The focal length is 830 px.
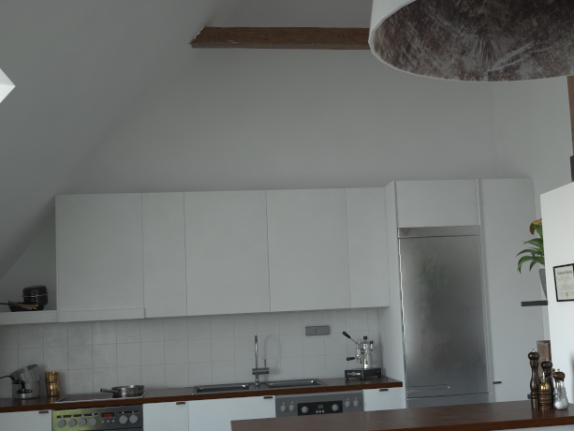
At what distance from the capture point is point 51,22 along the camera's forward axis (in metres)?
3.99

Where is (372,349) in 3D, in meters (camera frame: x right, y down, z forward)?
(0.66, 1.05, 6.41)

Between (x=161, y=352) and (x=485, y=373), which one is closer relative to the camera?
(x=485, y=373)

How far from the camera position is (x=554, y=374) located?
3.85 metres

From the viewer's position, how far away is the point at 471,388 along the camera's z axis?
5847 millimetres

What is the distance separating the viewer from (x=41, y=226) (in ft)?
21.0

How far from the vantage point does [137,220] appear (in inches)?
241

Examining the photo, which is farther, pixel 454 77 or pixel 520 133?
pixel 520 133

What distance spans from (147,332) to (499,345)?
8.76 feet

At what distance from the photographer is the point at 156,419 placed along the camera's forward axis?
18.6ft

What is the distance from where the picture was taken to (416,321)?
5875 millimetres

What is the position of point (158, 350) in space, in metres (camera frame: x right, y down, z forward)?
(-0.98, 1.04, 6.46)

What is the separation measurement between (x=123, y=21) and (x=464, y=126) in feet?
10.6

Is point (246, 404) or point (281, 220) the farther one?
point (281, 220)

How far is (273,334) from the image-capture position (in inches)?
258

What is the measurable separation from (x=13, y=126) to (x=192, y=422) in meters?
2.36

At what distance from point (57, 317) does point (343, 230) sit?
7.00ft

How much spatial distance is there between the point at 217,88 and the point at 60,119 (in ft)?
6.35

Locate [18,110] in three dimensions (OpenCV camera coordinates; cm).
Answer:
(-137, -54, 439)

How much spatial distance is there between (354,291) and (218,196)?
1231mm

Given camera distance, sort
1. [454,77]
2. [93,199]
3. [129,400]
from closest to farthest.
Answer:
[454,77] → [129,400] → [93,199]

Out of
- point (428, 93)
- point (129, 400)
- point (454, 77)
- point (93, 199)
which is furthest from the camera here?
point (428, 93)

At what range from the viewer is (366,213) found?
20.6 feet
